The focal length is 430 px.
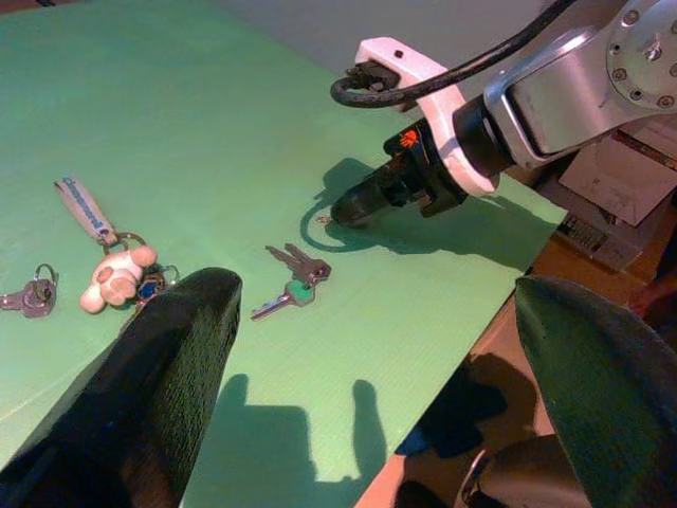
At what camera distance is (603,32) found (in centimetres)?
19.2

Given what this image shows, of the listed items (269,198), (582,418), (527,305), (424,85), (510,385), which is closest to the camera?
(582,418)

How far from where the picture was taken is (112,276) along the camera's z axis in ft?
0.879

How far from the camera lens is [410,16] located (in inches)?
16.39

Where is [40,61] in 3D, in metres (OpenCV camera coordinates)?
(-0.310, -0.201, 0.432)

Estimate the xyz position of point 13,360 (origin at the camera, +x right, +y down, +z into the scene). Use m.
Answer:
(-0.194, 0.060, 0.249)

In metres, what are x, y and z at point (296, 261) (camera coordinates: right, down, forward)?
(-0.036, 0.003, 0.329)

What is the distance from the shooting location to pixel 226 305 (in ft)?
0.295

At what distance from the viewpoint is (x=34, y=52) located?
44.0 centimetres

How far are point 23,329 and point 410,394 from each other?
24.8 centimetres

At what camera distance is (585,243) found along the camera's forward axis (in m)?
0.894

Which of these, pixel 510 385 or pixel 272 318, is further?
pixel 510 385

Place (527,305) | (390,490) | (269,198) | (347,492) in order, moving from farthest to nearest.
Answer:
(390,490) → (269,198) → (347,492) → (527,305)

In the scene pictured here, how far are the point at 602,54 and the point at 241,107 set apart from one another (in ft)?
1.118

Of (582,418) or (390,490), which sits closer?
(582,418)

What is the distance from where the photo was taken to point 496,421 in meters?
0.843

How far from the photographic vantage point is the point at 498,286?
0.357 m

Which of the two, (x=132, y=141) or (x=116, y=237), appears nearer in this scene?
(x=116, y=237)

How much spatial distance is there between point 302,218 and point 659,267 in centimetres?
85.1

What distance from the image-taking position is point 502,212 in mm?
410

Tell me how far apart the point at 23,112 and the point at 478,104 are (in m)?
0.392

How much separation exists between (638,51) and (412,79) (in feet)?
0.356

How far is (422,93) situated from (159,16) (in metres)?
0.480
